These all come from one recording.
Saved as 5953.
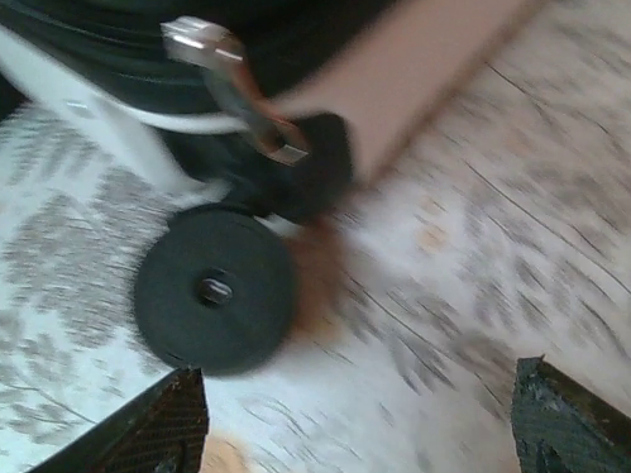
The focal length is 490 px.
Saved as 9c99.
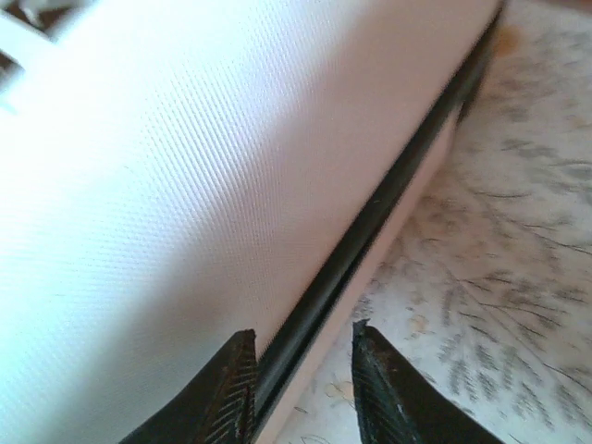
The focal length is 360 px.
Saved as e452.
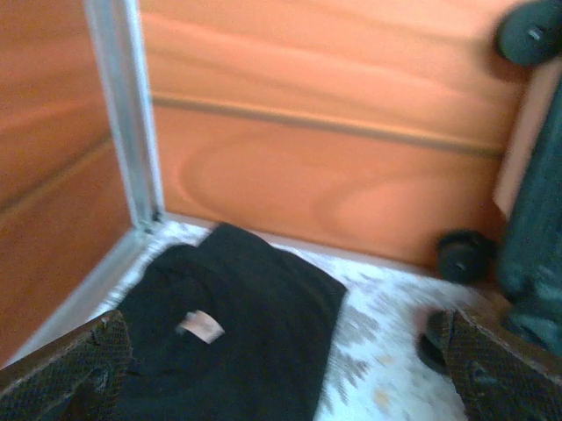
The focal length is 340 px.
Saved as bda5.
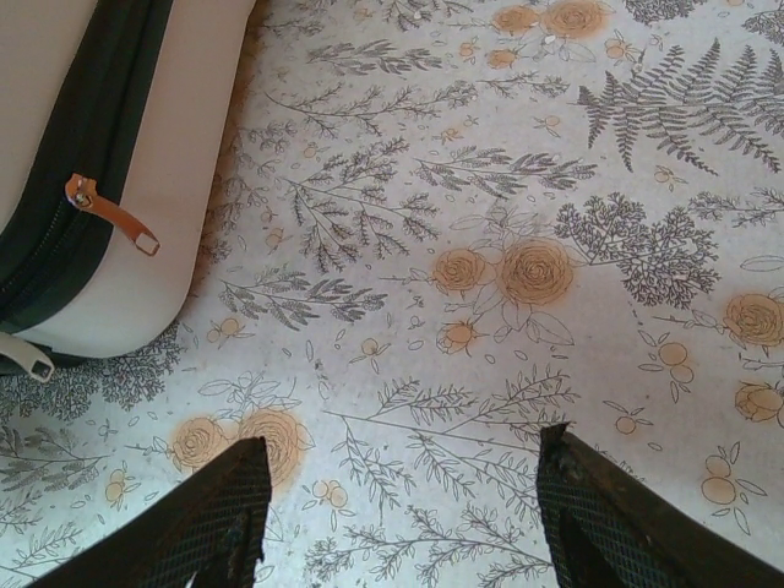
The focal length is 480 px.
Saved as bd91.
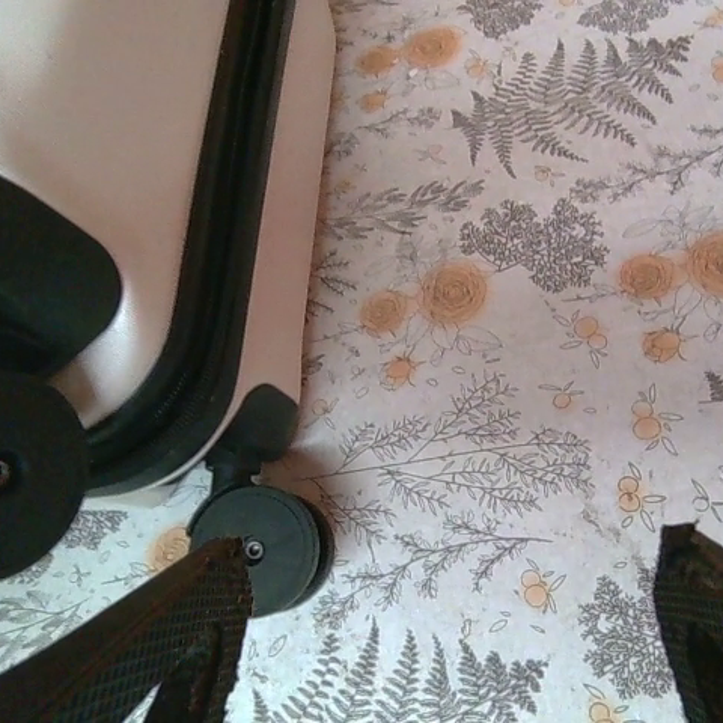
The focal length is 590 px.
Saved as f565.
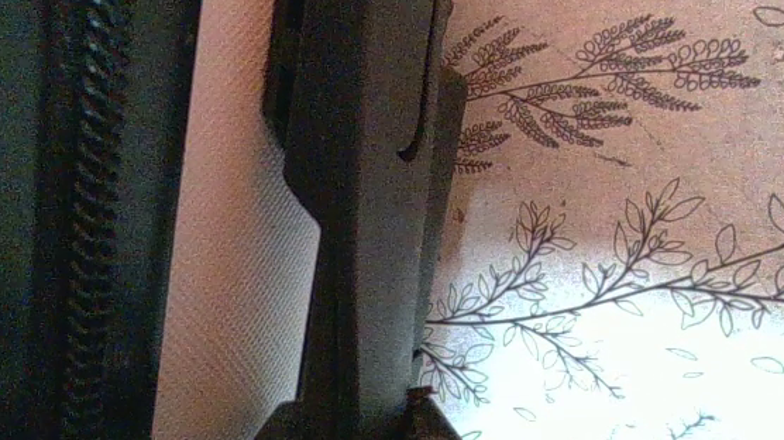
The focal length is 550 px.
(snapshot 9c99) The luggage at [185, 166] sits 2 inches from the gripper's fingertips.
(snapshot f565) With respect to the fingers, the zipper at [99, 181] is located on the left.
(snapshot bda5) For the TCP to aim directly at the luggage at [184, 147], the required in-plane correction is 5 inches to the left and 1 inch up.
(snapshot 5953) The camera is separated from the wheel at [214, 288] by 7 inches.
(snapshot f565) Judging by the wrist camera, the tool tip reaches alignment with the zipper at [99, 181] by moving up.
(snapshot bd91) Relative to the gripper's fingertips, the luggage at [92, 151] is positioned 5 inches to the left, 2 inches up and 5 inches forward.
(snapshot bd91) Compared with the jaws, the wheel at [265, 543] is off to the left.
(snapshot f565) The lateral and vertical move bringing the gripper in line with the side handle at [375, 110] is 0 inches to the right and 2 inches up.
